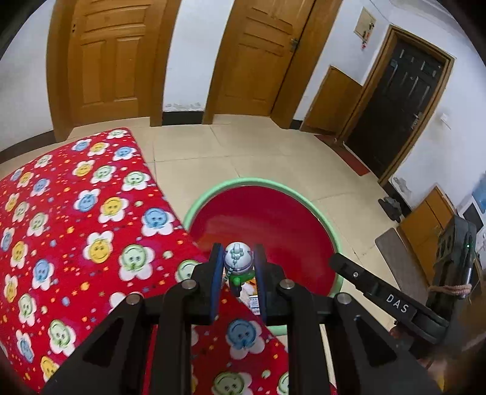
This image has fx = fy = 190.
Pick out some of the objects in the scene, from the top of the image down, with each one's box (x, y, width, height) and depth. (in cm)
1. wooden cabinet: [303, 66, 59, 70], 171.9 cm
2. red doormat: [316, 135, 54, 41], 198.5 cm
3. red basin: [184, 178, 158, 118], 35.3 cm

